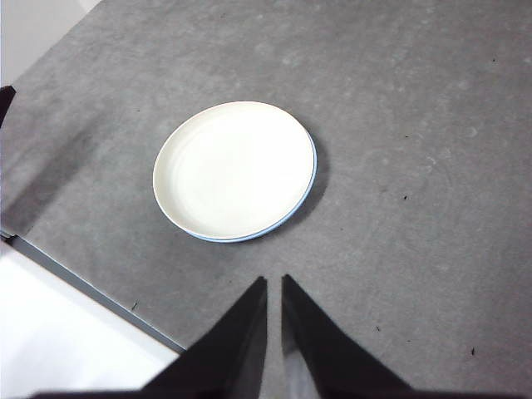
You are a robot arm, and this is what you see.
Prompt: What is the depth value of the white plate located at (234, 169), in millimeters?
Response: 487 mm

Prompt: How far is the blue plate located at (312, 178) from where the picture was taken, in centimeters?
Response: 42.9 cm

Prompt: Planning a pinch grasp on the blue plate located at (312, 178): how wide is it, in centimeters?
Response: 20.3 cm

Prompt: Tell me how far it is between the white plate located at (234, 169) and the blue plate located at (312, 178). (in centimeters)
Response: 11.2 cm

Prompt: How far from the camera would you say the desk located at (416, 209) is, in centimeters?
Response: 41.1 cm

